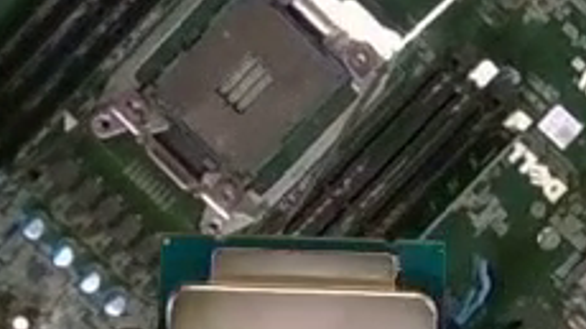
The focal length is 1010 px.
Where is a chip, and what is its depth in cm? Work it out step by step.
Position in the image: (258, 75)
Edges: (195, 139), (301, 26)
Apparent size = sqrt((301 - 195)**2 + (139 - 26)**2) = 155 px
Real size ~ 5.7 cm
Distance from the camera = focal length * real size / apparent size = 1010 * 5.7 / 155 = 37.1 cm
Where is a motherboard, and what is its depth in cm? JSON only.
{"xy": [355, 6], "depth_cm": 36.0}
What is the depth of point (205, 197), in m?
0.371
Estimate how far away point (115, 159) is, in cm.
37.5
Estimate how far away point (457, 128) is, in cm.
36.7
